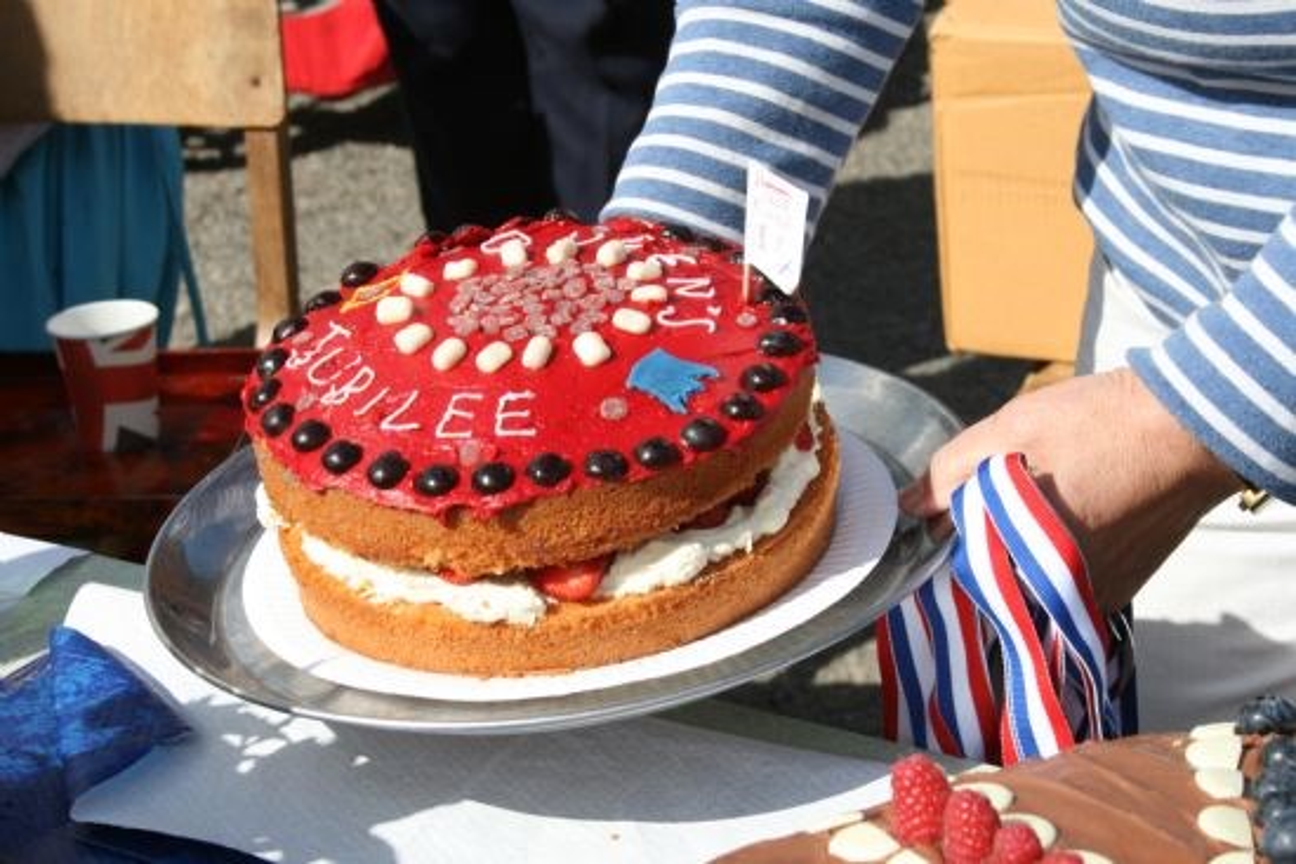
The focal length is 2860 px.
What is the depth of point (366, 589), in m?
1.147
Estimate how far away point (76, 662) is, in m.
1.178
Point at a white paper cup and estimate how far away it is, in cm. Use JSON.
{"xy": [109, 370], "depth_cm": 152.6}
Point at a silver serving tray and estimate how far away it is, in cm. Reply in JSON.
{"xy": [272, 683], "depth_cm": 112.3}
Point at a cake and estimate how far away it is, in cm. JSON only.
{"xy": [545, 446], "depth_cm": 112.1}
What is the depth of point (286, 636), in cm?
116.3
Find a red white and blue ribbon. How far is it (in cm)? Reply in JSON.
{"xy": [1004, 636], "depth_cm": 111.5}
